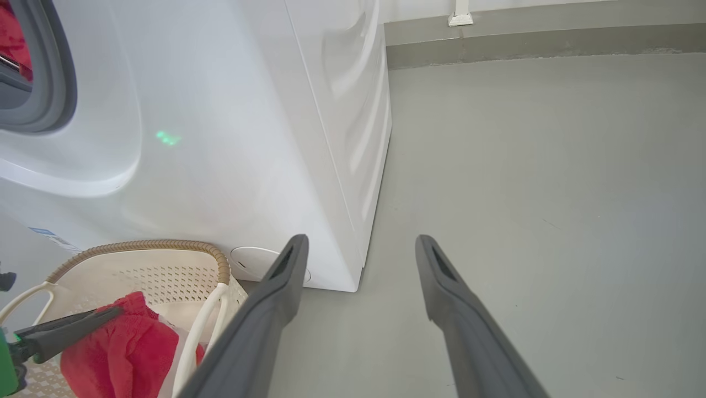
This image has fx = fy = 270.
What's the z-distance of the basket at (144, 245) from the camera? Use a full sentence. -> The basket at (144, 245) has a depth from the camera of 0.354 metres.
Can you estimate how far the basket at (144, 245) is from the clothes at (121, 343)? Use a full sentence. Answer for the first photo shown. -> The estimated distance from the basket at (144, 245) to the clothes at (121, 343) is 0.130 metres.
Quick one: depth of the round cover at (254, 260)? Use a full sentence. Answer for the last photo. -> The camera sees the round cover at (254, 260) at a depth of 0.355 metres.
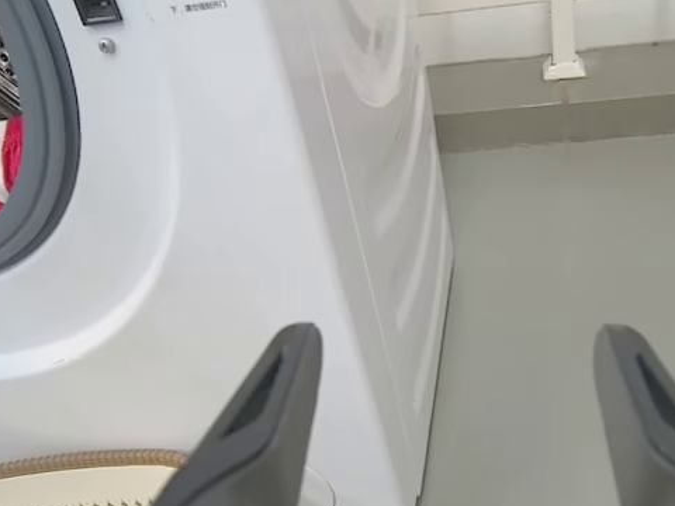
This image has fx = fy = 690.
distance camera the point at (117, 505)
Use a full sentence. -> Judging by eye, the point at (117, 505) is 0.579 metres from the camera.
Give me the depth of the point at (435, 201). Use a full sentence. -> The camera's distance to the point at (435, 201) comes out to 0.784 metres.
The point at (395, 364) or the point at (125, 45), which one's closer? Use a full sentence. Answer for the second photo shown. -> Comparing how far the point at (125, 45) and the point at (395, 364) are from the camera, the nearer is the point at (125, 45).
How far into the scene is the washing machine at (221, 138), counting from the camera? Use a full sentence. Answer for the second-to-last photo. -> In camera coordinates, the washing machine at (221, 138) has a depth of 0.198 metres.
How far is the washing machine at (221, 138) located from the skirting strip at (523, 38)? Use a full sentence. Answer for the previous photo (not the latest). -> A string stretched from the washing machine at (221, 138) to the skirting strip at (523, 38) would measure 0.904 metres.
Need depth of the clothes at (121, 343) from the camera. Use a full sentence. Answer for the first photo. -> The camera's distance to the clothes at (121, 343) comes out to 0.272 metres.
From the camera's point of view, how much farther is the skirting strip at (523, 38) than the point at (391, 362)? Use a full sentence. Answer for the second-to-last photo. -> The front-to-back separation from the point at (391, 362) back to the skirting strip at (523, 38) is 0.386 metres.
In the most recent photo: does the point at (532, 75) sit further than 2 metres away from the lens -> no
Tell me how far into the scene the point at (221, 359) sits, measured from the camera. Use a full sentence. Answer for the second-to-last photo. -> Relative to the camera, the point at (221, 359) sits at a depth of 0.061 metres.
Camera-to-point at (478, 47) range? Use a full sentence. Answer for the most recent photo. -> In camera coordinates, the point at (478, 47) has a depth of 1.322 metres.
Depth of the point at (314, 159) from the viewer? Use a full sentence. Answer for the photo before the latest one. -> The estimated depth of the point at (314, 159) from the camera is 0.220 metres.
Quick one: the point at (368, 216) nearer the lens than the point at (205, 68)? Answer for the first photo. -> no
